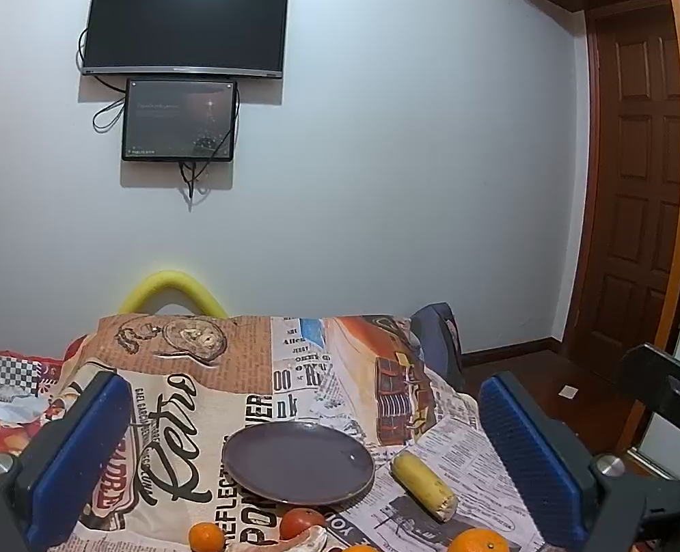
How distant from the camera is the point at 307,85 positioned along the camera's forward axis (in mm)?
1478

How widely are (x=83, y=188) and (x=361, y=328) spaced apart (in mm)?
1119

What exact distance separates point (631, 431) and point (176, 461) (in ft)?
4.759

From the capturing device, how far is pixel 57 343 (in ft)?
4.468

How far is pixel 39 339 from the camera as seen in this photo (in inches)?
52.40

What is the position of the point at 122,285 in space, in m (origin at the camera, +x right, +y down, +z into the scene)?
(-0.805, 0.041, 1.416)

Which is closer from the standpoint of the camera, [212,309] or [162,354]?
[162,354]

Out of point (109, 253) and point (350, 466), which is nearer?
point (350, 466)

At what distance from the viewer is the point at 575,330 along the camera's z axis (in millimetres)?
2151

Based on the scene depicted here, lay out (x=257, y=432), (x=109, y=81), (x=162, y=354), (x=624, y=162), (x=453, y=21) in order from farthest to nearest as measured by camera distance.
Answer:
(x=624, y=162)
(x=453, y=21)
(x=109, y=81)
(x=162, y=354)
(x=257, y=432)

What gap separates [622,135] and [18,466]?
2425 mm

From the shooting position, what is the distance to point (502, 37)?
173.0 centimetres

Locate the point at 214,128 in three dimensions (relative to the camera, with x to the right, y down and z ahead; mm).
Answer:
(-426, -503, 1330)

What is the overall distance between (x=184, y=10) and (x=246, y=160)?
611 millimetres

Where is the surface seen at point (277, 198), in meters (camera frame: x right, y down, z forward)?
(-0.235, -0.292, 1.551)

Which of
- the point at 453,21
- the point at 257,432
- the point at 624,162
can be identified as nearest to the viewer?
the point at 257,432

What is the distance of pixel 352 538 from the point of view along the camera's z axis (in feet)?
1.283

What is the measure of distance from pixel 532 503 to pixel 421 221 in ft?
5.792

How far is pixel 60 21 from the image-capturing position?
1074 millimetres

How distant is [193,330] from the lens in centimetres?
79.7

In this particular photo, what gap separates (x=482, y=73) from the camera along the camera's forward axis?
1733 mm

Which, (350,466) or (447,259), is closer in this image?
(350,466)

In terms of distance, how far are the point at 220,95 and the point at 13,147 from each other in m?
0.811
